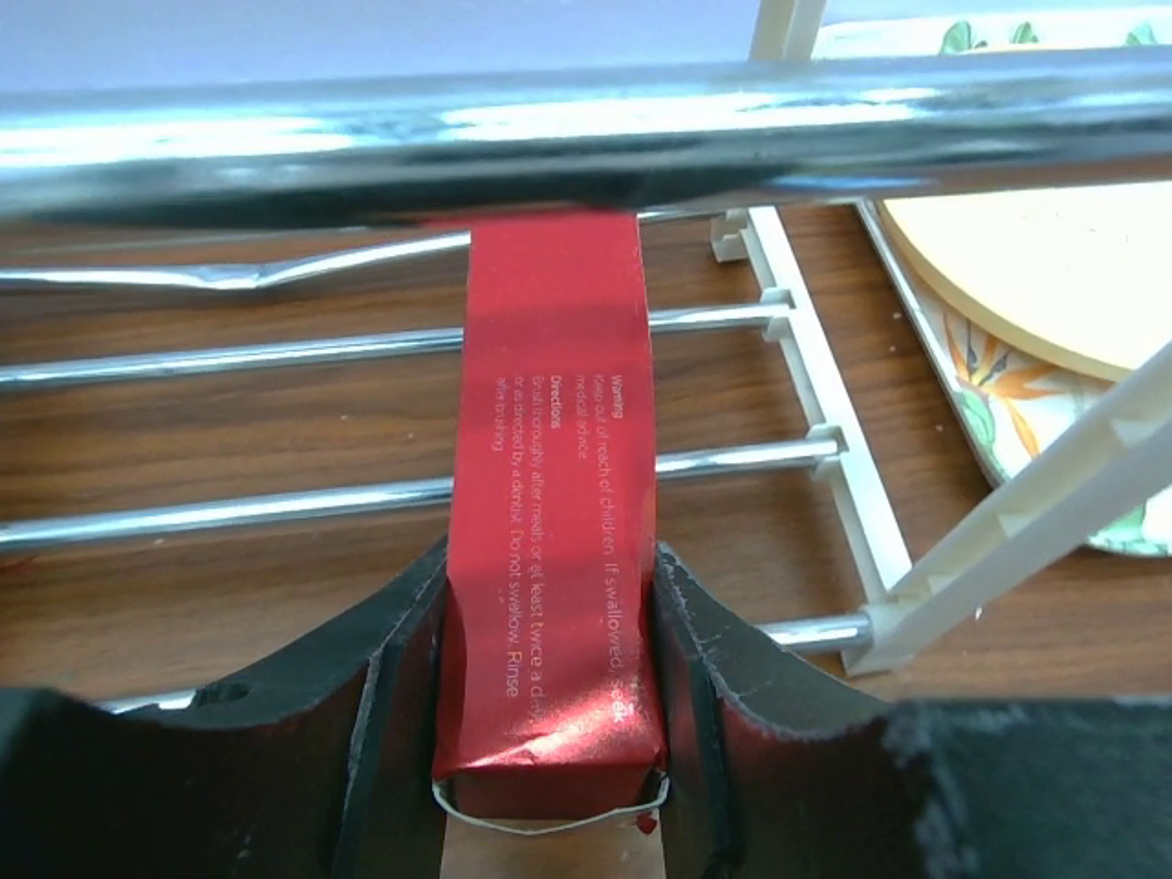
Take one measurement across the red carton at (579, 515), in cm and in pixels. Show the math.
True size ≈ 3.7 cm
Edge pixels: (451, 515), (654, 515)
Apparent size = 654 − 451 = 203 px
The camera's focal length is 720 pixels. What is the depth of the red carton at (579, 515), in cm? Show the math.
Depth = focal length × true size ÷ apparent size = 720 × 3.7 ÷ 203 = 13.1 cm
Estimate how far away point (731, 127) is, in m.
0.080
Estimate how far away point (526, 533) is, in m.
0.128
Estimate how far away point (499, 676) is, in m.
0.114
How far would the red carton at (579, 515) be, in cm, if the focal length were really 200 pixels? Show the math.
Depth = focal length × true size ÷ apparent size = 200 × 3.7 ÷ 203 = 3.6 cm
